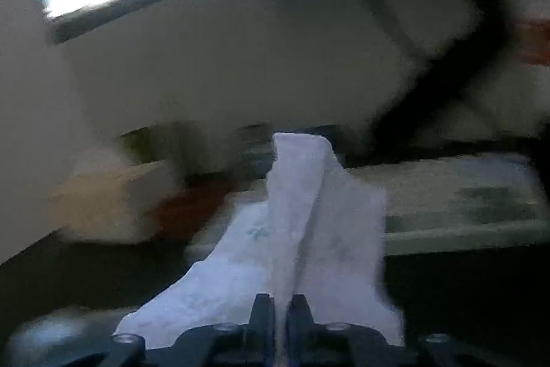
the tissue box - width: 8cm
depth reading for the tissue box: 50cm
